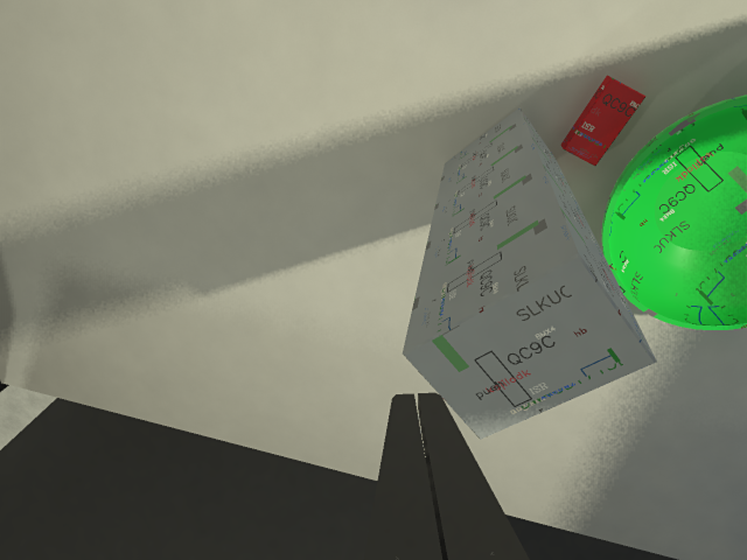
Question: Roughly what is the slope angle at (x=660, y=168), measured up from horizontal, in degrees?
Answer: 30

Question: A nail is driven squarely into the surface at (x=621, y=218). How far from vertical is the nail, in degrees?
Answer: 41

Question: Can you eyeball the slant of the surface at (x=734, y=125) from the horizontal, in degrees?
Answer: 34

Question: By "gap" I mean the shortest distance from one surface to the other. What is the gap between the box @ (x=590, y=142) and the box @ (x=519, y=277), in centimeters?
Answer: 0.8

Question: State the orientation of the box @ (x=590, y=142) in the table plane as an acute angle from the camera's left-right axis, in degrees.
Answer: 65

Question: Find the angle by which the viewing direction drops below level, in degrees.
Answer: 60

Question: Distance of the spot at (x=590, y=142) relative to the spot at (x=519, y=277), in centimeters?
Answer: 24.2

